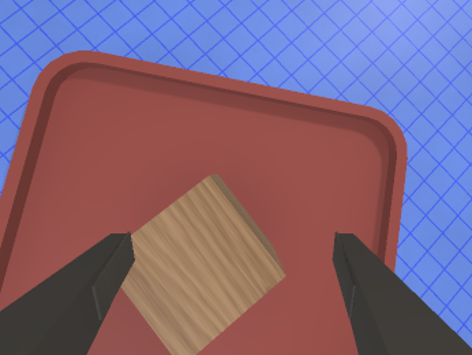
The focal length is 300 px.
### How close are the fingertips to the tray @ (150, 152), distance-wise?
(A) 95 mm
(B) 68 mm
A

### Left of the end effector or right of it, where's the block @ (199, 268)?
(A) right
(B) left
B

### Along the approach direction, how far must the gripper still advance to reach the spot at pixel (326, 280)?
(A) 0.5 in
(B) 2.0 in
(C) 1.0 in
B

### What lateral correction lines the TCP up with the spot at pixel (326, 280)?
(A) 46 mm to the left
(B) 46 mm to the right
B

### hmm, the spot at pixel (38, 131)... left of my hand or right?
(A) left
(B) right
A

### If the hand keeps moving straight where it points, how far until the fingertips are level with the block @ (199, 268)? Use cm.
1.2 cm

